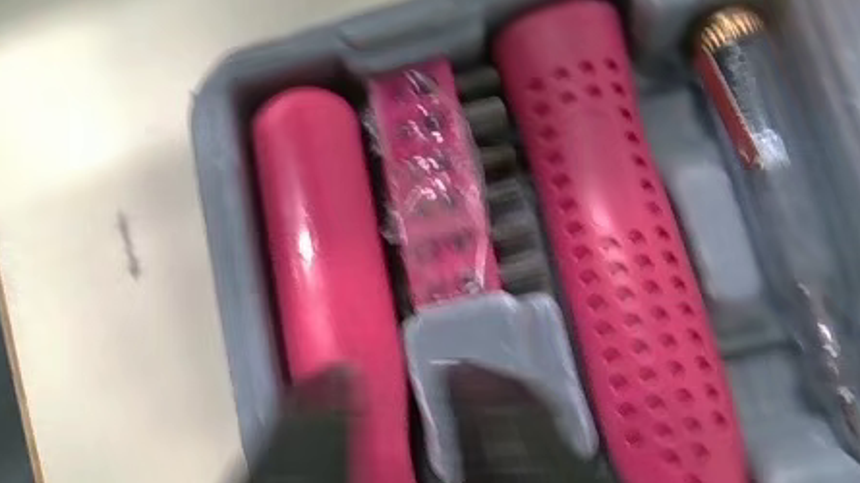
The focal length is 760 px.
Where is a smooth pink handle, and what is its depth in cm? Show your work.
Location: (327, 265)
Edge pixels: (283, 331), (393, 312)
Size in pixels = √((393 − 283)² + (331 − 312)²) = 112 px
Real size ≈ 2.0 cm
Distance = focal length × real size ÷ size in pixels = 760 × 2.0 ÷ 112 = 13.6 cm
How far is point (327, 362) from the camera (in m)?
0.13
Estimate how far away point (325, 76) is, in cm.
14.7
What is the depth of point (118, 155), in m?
0.17
